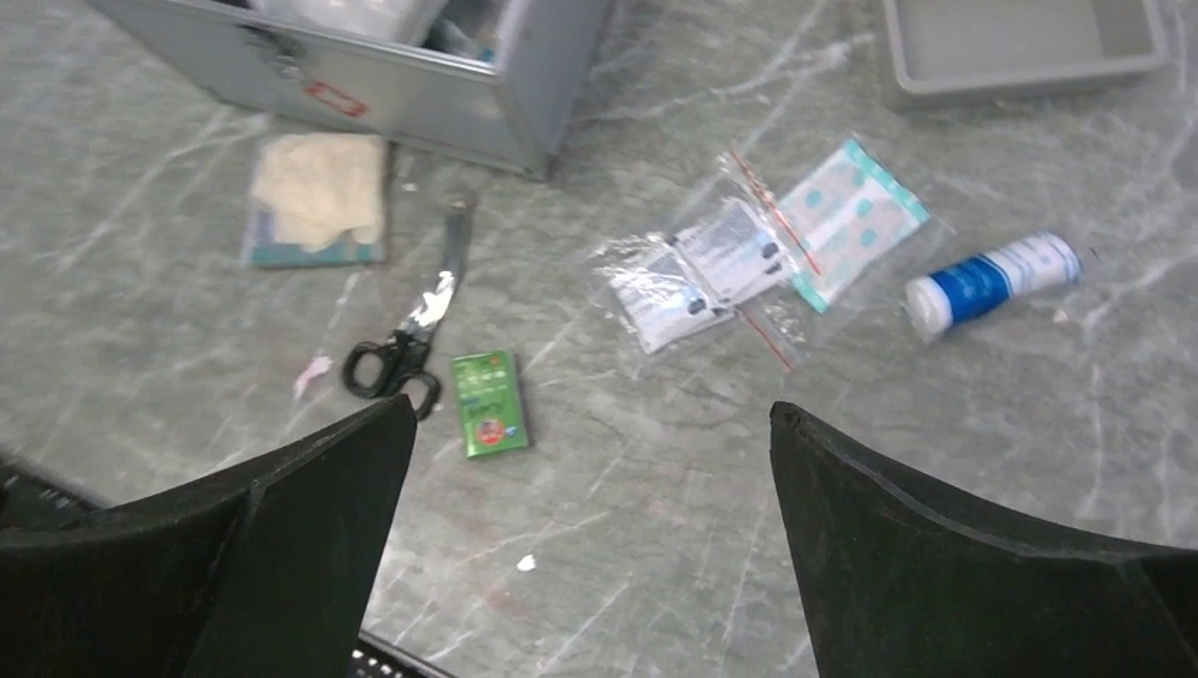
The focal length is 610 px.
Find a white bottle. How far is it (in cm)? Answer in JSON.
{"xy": [958, 293], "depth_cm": 32.1}
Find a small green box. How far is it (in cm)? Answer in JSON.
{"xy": [488, 406], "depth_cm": 34.7}
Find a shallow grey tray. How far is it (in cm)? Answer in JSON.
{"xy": [967, 50], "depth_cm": 37.4}
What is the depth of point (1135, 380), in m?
0.336
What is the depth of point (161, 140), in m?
0.417
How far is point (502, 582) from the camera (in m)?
0.349
